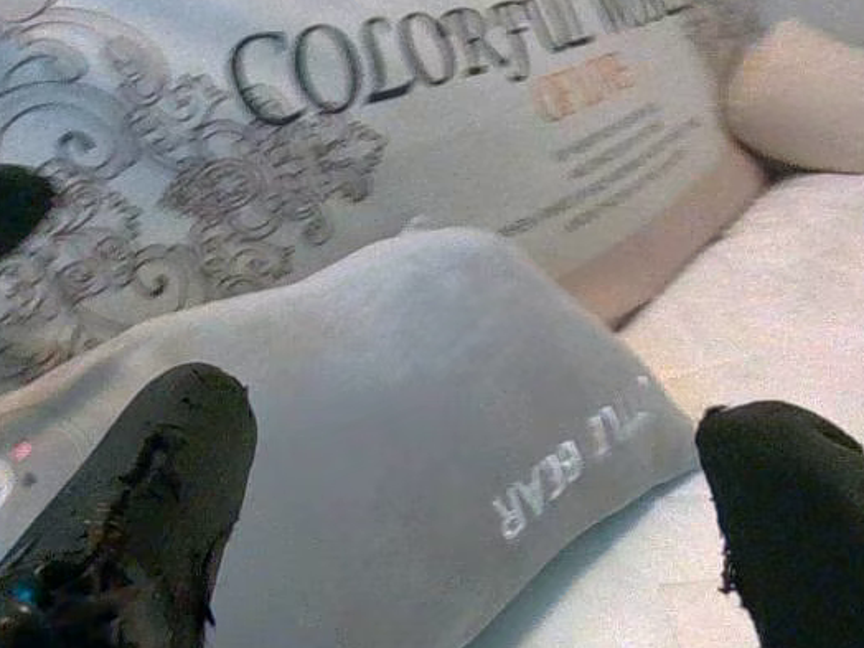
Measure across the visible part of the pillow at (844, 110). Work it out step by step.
Physical size ≈ 16.4 cm
Endpoints: (829, 171), (861, 48)
Size in the image = √((861 - 829)² + (171 - 48)²) = 127 px
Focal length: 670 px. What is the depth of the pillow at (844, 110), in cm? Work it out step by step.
Distance = focal length × physical size / size in the image = 670 × 16.4 / 127 = 86.5 cm
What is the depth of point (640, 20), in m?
0.765
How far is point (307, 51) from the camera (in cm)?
45.5
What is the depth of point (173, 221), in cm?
37.5
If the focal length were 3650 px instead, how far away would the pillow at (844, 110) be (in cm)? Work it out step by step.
Distance = focal length × physical size / size in the image = 3650 × 16.4 / 127 = 471.3 cm
